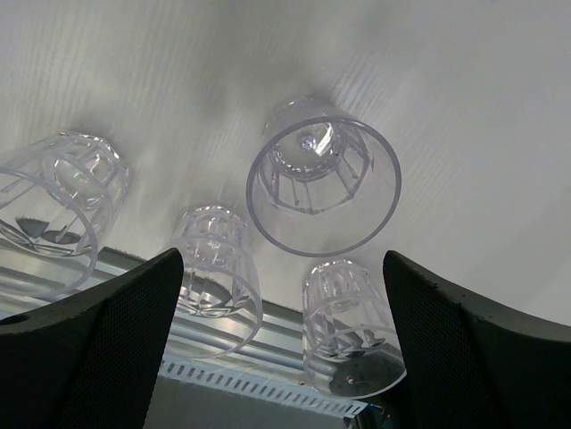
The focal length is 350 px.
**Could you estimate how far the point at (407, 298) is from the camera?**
4.7 inches

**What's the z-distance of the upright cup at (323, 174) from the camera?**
10.9 inches

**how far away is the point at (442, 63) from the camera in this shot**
9.5 inches

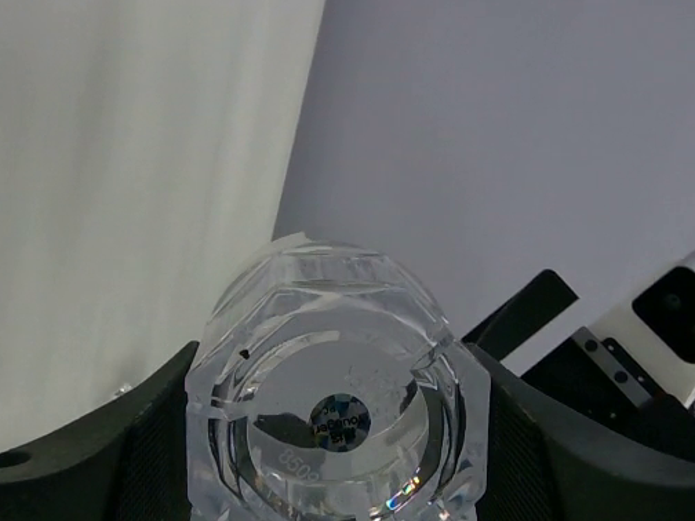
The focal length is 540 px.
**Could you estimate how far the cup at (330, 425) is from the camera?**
4.2 inches

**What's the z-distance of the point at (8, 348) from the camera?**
10.5 inches

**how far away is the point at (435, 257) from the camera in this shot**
32.3 inches

